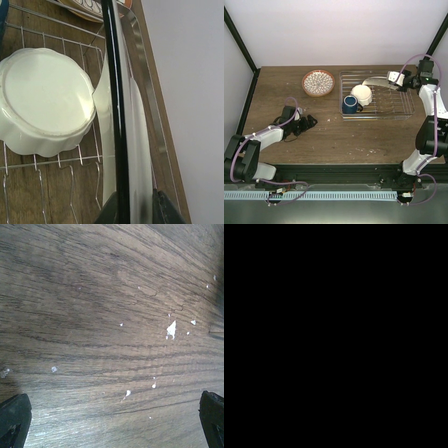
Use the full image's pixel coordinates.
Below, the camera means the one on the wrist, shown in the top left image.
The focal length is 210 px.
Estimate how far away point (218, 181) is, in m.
0.41
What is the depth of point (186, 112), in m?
0.46
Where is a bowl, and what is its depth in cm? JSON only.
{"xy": [40, 99], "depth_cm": 23.3}
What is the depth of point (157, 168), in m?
0.43
